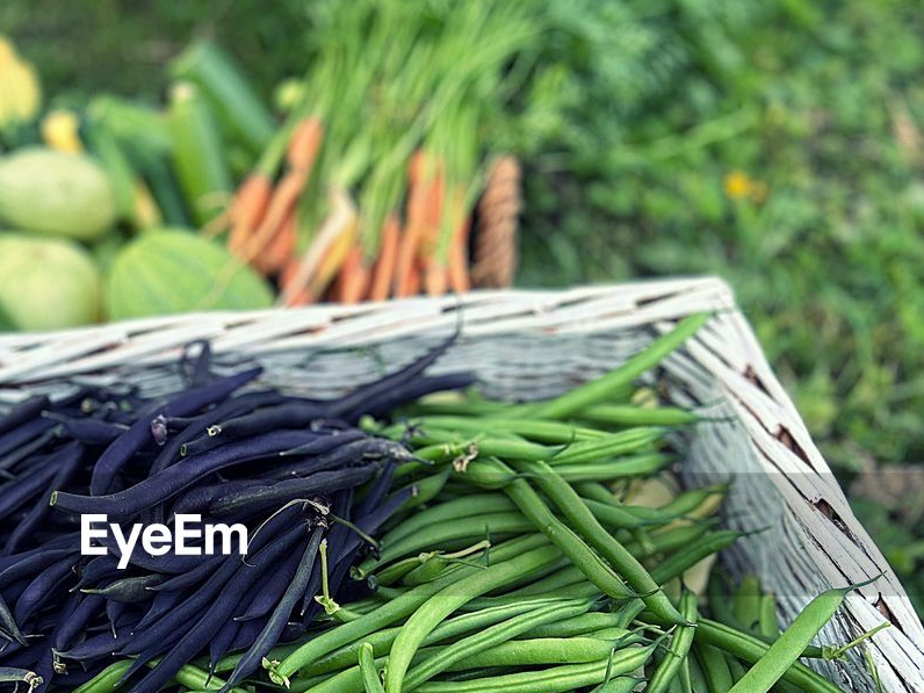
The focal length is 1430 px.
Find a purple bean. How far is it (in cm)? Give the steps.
Pixel: (193, 471)
Opposite edges: (52, 505), (332, 437)
Apparent size = √((332 - 52)² + (505 - 437)²) = 288 px
Physical size ≈ 10.9 cm
Depth = focal length × physical size / apparent size = 1430 × 10.9 / 288 = 54.1 cm
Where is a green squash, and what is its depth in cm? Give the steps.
Pixel: (180, 278)
Opposite edges: (109, 274), (267, 283)
Apparent size = √((267 - 109)² + (283 - 274)²) = 158 px
Physical size ≈ 8.6 cm
Depth = focal length × physical size / apparent size = 1430 × 8.6 / 158 = 77.8 cm
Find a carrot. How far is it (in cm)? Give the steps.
Pixel: (412, 226)
Opposite edges: (403, 296), (421, 148)
Apparent size = √((421 - 403)² + (296 - 148)²) = 149 px
Physical size ≈ 8.6 cm
Depth = focal length × physical size / apparent size = 1430 × 8.6 / 149 = 82.5 cm
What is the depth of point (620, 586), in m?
0.540
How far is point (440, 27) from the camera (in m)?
0.865
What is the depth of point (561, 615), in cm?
53.4
